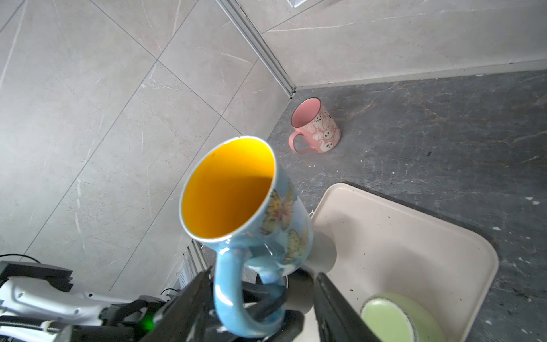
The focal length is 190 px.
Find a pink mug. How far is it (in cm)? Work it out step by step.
Position in the image: (318, 127)
Opposite edges: (295, 109), (324, 152)
Size in pixels = sqrt((324 - 295)^2 + (152 - 109)^2) = 52 px
True size: about 13.4 cm
Distance from the camera = focal length * true size / size in pixels = 190 * 13.4 / 52 = 49.0 cm
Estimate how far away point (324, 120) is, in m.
0.46
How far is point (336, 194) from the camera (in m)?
0.45
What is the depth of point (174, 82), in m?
0.62
